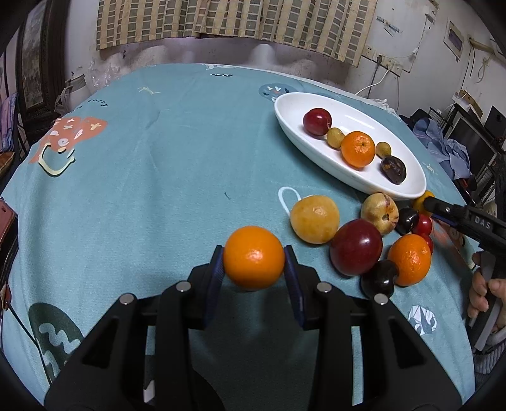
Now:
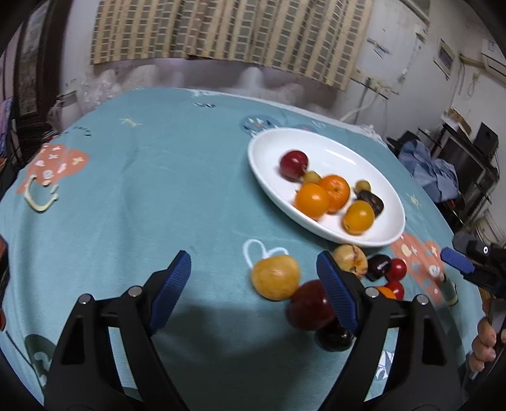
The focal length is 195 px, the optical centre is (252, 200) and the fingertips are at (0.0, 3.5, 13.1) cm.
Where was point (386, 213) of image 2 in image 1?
[408, 173]
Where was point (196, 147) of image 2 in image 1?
[218, 108]
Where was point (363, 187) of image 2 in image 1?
[384, 148]
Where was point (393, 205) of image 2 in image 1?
[414, 167]
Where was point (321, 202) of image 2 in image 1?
[349, 155]
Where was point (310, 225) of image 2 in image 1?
[342, 173]
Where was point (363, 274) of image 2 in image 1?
[395, 223]
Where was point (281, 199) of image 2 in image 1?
[314, 146]
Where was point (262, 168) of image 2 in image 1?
[288, 124]
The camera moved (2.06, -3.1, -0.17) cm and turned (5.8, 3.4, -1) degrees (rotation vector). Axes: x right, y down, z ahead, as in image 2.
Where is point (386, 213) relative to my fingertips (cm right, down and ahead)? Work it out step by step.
Match in image 1: (408, 173)
Lens distortion: too large to triangulate
Depth by eye ≈ 25.0 cm
Right of the camera ≈ 20.7 cm
Down from the camera ≈ 2.0 cm
From the fingertips = (right, down, depth) − fingertips = (20.7, 2.0, 25.0) − (0.0, 3.5, 13.1) = (20.7, -1.5, 11.9) cm
Between the fingers? no
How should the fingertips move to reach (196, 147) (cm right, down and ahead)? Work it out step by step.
Match in image 1: (218, 108)
Lens distortion: too large to triangulate
Depth by eye ≈ 27.7 cm
Right of the camera ≈ -8.5 cm
Down from the camera ≈ -8.0 cm
From the fingertips = (right, down, depth) − fingertips = (-8.5, -8.0, 27.7) − (0.0, 3.5, 13.1) = (-8.5, -11.5, 14.6) cm
Between the fingers? no
